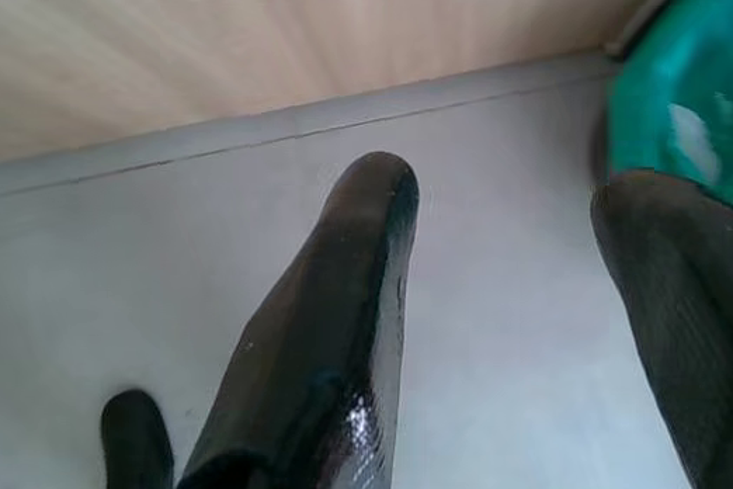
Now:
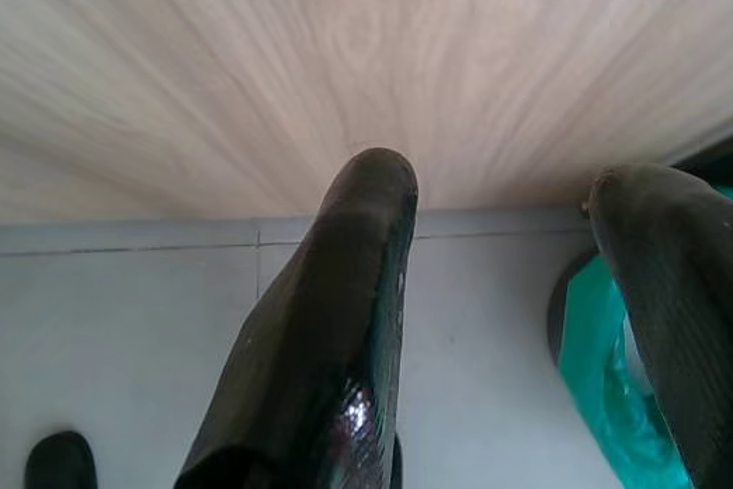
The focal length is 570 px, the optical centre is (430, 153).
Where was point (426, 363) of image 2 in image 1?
[479, 219]
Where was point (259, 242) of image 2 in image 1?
[299, 134]
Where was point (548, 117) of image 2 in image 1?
out of view
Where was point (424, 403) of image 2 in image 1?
[484, 256]
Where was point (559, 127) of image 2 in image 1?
out of view
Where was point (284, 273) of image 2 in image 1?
on the gripper
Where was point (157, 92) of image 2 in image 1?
out of view
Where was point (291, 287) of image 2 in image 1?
on the gripper
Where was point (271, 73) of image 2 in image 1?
out of view
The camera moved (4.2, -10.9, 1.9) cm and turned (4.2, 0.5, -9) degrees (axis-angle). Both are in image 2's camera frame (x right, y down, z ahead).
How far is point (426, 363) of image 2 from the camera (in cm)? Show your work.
In image 1: (479, 219)
Lens distortion: small
With the camera's turn undone = (479, 219) rotated by (-4.2, -0.5, 9) degrees = (460, 268)
Parallax in y = 268 - 363 = -95 px
Pixels from centre = 268 - 153 = 115 px
Depth = (focal length × move down - pixels from centre × move ahead) / parallax = (570 × (-10.9) - 115 × 1.9) / (-95) = (-6213 - 218.5) / (-95) = -6431.5 / (-95) = 67.7 cm
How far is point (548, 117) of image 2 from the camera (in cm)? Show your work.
In image 1: out of view, so can't triangulate
Depth by eye ≈ 34.9 cm
